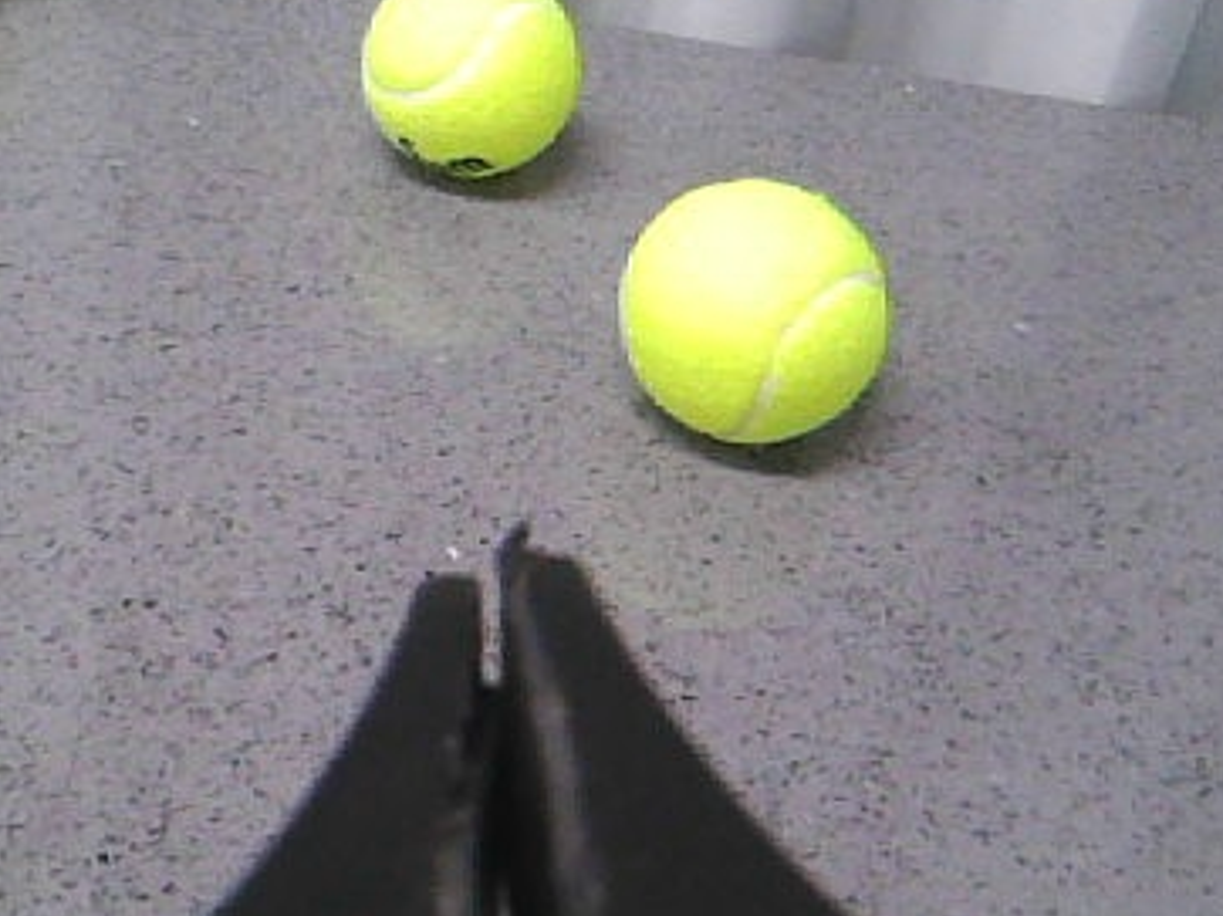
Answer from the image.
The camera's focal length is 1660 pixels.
the tennis ball located at (748, 292) est. width (centimeters): 6.5
estimated depth of the tennis ball located at (748, 292) (centimeters): 39.7
